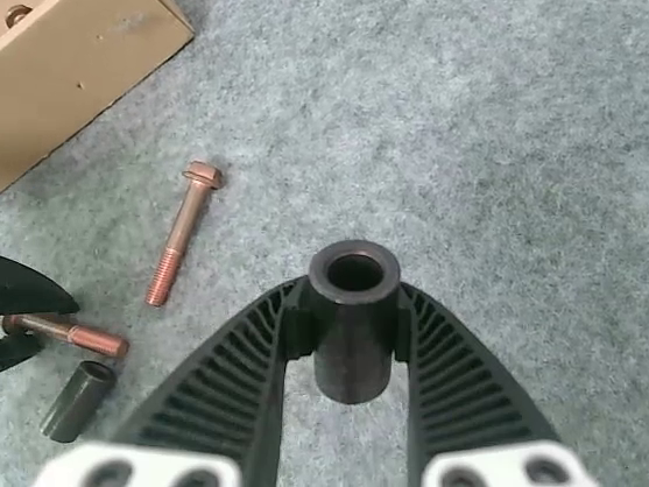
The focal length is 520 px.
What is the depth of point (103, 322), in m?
0.271
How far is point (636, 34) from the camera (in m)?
0.234
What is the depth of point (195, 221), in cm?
26.8
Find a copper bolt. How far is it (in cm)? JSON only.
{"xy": [205, 178], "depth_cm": 26.4}
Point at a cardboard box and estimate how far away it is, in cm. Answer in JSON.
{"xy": [105, 21], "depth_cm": 27.3}
